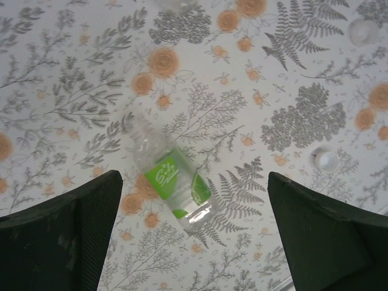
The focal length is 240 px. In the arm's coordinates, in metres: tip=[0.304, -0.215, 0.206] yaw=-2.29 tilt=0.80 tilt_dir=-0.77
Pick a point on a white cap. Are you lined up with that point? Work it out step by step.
White cap: pixel (326, 159)
Going straight down, the gripper lands at: (188, 149)
Error right in the image ≈ 0.205 m
Error up in the image ≈ -0.014 m
Image right, in the arm's axes = (cos(yaw), sin(yaw)) = (cos(-2.29), sin(-2.29)) = (-0.659, -0.752)
Image up, in the arm's axes = (-sin(yaw), cos(yaw)) = (0.752, -0.659)
Move = error right × image right + error up × image up = 0.205 × (-0.659, -0.752) + (-0.014) × (0.752, -0.659) = (-0.146, -0.145) m
Goal = tip + move = (0.304, -0.215) + (-0.146, -0.145) = (0.158, -0.360) m
Distance to move = √((-0.146)² + (-0.145)²) = 0.206 m
Lined up (within 0.02 m)? 0.206 ≥ 0.02, so no
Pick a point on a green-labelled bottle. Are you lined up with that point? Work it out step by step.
Green-labelled bottle: pixel (171, 180)
Going straight down, the gripper lands at: (188, 149)
Error right in the image ≈ -0.021 m
Error up in the image ≈ -0.032 m
Image right, in the arm's axes = (cos(yaw), sin(yaw)) = (cos(-2.29), sin(-2.29)) = (-0.659, -0.752)
Image up, in the arm's axes = (-sin(yaw), cos(yaw)) = (0.752, -0.659)
Move = error right × image right + error up × image up = -0.021 × (-0.659, -0.752) + (-0.032) × (0.752, -0.659) = (-0.010, 0.037) m
Goal = tip + move = (0.304, -0.215) + (-0.010, 0.037) = (0.294, -0.178) m
Distance to move = √((-0.010)² + 0.037²) = 0.038 m
Lined up (within 0.02 m)? 0.038 ≥ 0.02, so no
